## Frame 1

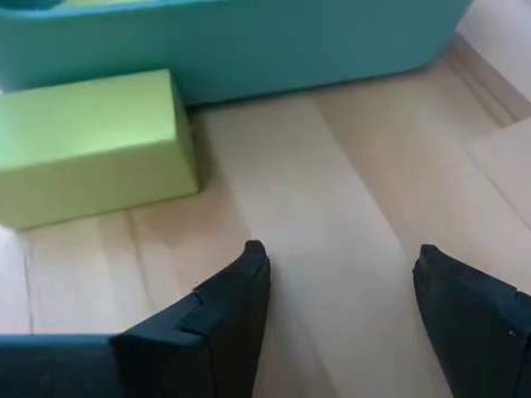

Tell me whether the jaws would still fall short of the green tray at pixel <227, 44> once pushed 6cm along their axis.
no
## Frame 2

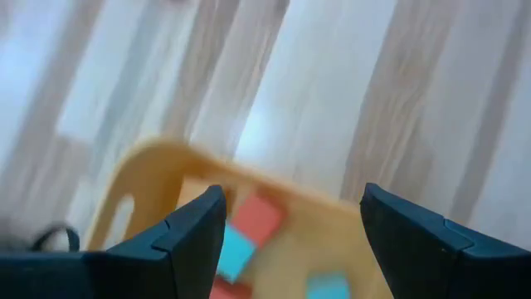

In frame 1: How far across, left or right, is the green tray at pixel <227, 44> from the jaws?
3.5cm to the left
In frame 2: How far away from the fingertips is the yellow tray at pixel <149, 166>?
11.5cm
